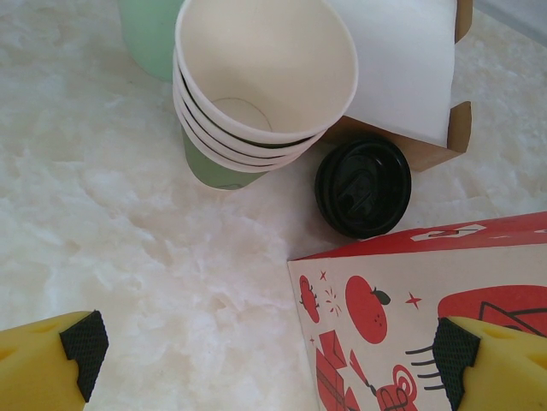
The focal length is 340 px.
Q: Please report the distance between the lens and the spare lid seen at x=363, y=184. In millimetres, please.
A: 311
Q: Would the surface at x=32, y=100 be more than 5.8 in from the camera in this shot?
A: Yes.
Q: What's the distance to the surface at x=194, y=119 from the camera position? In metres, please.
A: 0.169
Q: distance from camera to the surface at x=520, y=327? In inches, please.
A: 4.4
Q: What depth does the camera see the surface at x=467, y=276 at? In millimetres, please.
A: 127
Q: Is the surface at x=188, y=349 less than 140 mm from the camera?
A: No.
